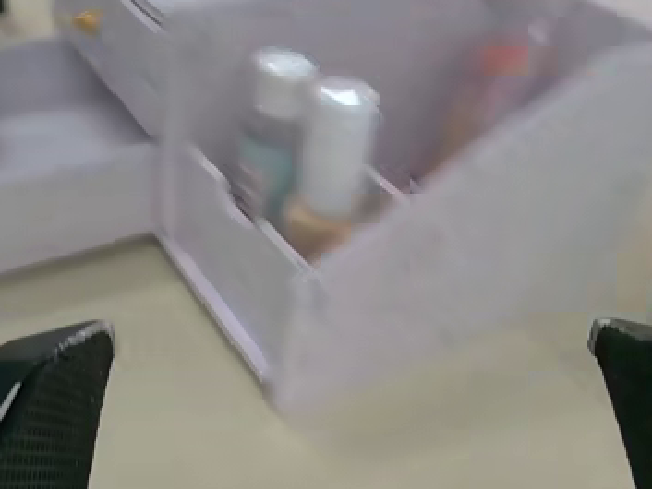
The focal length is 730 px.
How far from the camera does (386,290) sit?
0.951ft

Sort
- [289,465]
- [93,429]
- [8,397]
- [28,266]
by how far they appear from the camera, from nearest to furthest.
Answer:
[8,397] < [93,429] < [289,465] < [28,266]

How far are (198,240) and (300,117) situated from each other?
8.5 centimetres

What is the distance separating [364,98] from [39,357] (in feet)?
0.654

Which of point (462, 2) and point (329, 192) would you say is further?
point (462, 2)

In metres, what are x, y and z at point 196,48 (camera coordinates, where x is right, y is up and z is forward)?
(-0.055, 0.084, 0.313)

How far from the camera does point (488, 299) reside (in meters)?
0.334

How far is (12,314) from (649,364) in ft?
0.946

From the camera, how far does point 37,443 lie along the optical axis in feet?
0.238

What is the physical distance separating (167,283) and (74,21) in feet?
0.466

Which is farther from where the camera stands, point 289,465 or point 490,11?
point 490,11

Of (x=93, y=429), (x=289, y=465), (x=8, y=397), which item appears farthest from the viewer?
(x=289, y=465)

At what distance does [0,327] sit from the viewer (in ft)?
1.007

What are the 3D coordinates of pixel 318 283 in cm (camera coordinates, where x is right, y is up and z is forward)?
(-0.2, -1.4, 26.7)

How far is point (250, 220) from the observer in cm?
29.3

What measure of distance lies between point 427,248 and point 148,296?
0.440 feet

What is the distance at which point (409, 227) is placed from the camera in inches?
10.92

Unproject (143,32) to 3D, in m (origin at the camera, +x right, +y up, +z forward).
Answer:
(-0.080, 0.093, 0.320)

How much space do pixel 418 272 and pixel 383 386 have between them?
0.054 meters

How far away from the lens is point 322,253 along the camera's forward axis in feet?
0.935

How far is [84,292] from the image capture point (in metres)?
0.334

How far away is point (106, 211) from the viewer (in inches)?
13.47

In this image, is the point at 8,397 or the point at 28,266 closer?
the point at 8,397
